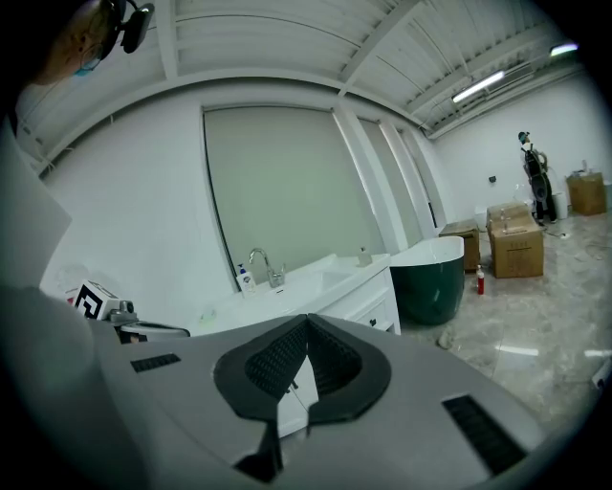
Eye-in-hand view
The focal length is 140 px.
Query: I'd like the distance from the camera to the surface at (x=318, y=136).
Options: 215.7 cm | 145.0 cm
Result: 145.0 cm
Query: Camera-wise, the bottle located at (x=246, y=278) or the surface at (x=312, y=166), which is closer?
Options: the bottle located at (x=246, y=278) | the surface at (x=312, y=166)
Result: the bottle located at (x=246, y=278)
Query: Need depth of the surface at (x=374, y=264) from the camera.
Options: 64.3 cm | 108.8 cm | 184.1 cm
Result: 64.3 cm
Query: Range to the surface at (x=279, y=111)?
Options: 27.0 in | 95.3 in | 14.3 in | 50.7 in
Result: 50.7 in
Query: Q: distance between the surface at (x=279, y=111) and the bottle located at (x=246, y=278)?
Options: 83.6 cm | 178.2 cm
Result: 178.2 cm
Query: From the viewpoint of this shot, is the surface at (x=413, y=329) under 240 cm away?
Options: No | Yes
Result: Yes
